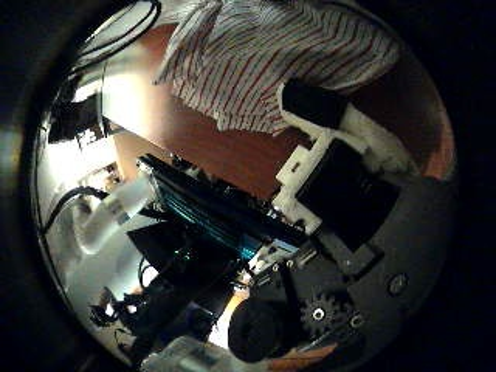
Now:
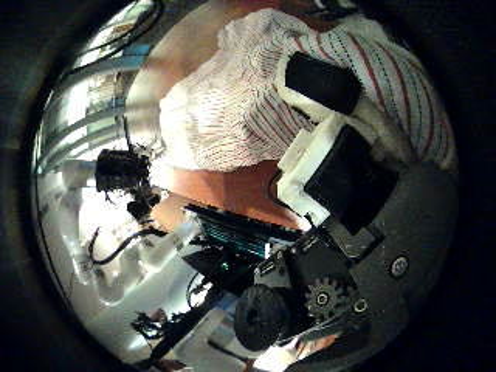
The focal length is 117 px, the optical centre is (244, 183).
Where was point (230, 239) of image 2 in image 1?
[197, 220]
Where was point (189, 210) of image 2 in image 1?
[146, 163]
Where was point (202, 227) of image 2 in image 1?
[158, 191]
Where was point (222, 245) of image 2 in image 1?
[186, 224]
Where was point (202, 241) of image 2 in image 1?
[157, 211]
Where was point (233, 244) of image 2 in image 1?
[201, 227]
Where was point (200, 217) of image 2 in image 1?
[158, 178]
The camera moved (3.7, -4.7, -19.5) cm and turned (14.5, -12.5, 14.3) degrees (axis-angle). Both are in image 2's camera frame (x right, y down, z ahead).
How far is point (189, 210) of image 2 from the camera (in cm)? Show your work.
In image 1: (146, 163)
Lens distortion: too large to triangulate
Depth ≈ 53.7 cm
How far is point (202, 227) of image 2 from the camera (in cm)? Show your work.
In image 1: (158, 191)
Lens distortion: too large to triangulate
Depth ≈ 53.1 cm
